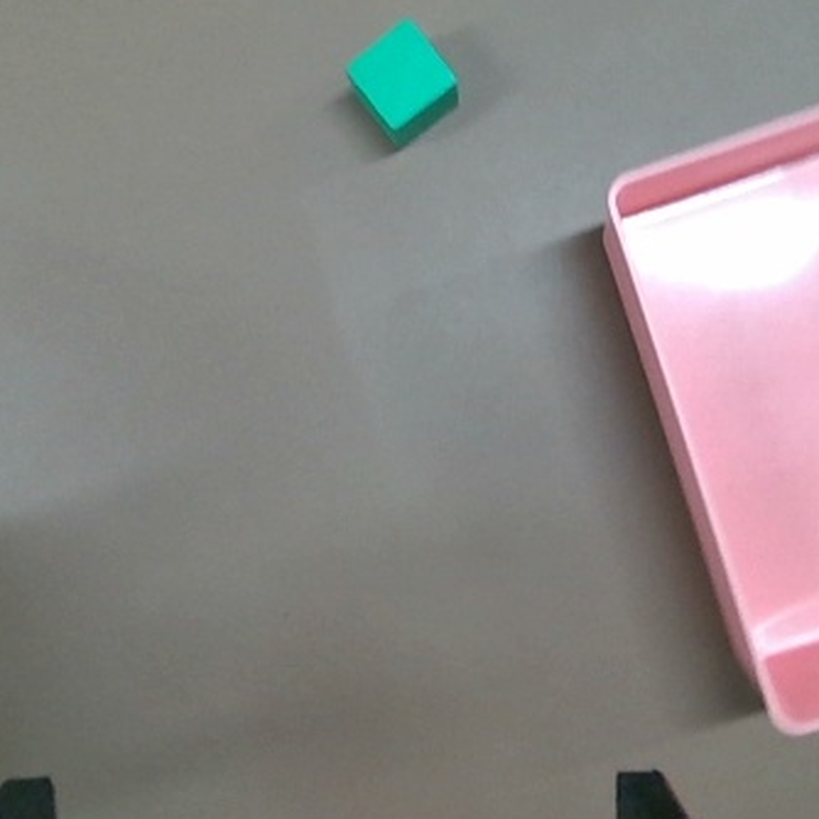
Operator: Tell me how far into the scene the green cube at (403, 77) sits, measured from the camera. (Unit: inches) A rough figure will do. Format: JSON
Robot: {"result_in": 22}
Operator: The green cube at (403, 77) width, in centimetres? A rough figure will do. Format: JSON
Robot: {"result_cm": 5}
